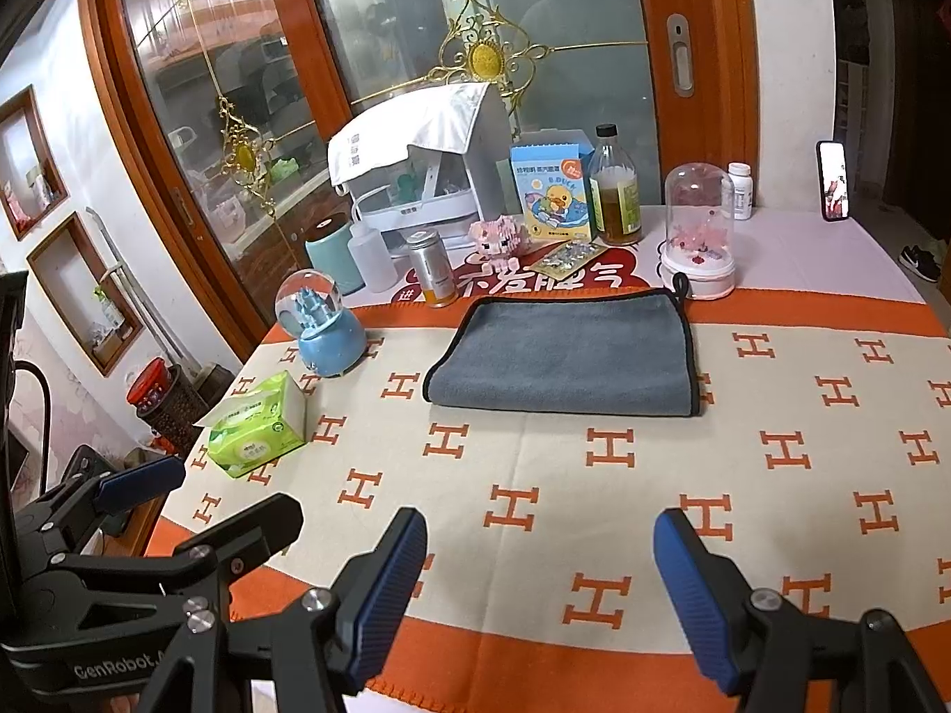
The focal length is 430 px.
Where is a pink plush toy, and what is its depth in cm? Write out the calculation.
Position in the image: (497, 239)
Edge pixels: (478, 252), (522, 237)
Size in the image = √((522 − 478)² + (252 − 237)²) = 46 px
True size ≈ 7.2 cm
Depth = focal length × true size ÷ size in the image = 430 × 7.2 ÷ 46 = 67.3 cm
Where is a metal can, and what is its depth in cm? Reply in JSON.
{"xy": [427, 252], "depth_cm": 55.6}
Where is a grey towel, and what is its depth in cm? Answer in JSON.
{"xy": [621, 353], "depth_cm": 46.5}
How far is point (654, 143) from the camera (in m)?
0.69
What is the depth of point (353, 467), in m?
0.45
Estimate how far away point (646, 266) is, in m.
0.60
